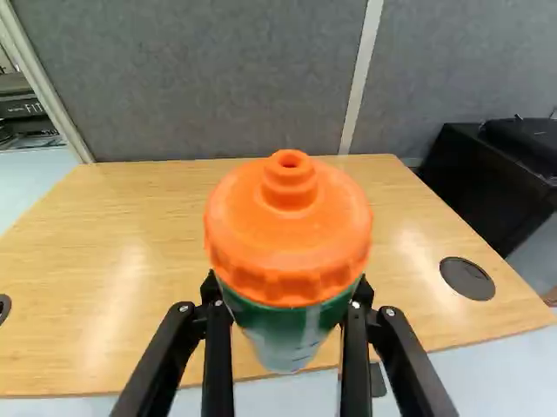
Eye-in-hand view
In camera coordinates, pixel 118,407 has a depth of 7.3 centimeters.
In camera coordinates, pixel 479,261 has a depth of 40.8 centimeters.
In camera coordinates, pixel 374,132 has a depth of 73.3 centimeters.
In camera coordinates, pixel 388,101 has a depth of 66.4 centimeters.
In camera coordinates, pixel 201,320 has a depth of 11.7 centimeters.
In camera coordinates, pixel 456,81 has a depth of 64.6 centimeters.
